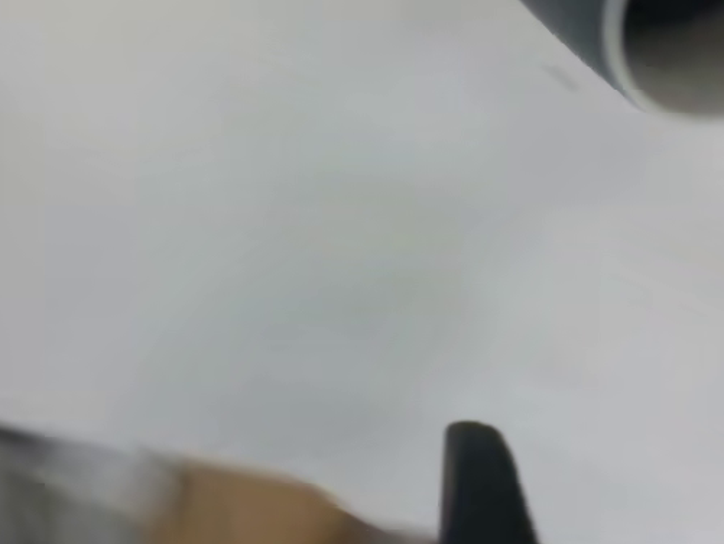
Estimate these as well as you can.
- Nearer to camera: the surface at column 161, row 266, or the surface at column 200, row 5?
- the surface at column 200, row 5
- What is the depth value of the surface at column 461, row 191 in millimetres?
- 340mm
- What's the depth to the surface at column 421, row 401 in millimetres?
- 435mm
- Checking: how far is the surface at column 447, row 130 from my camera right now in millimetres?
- 316mm
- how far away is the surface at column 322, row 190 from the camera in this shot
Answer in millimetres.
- 321mm
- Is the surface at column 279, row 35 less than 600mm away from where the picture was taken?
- yep
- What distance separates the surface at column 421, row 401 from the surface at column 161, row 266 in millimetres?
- 164mm
